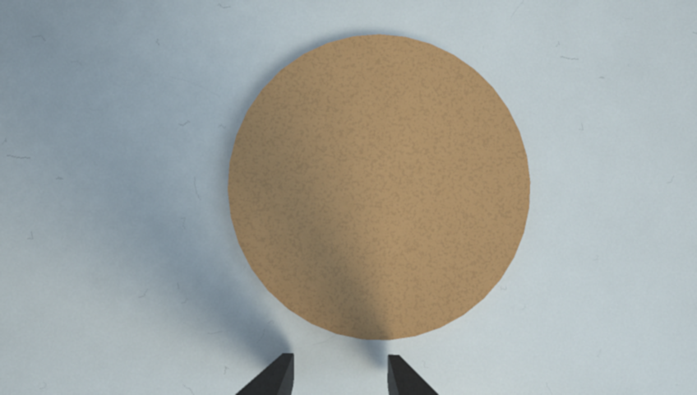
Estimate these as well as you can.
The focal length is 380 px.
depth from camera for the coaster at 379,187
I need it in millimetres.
123
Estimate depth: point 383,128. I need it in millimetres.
124
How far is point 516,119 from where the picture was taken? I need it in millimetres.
132
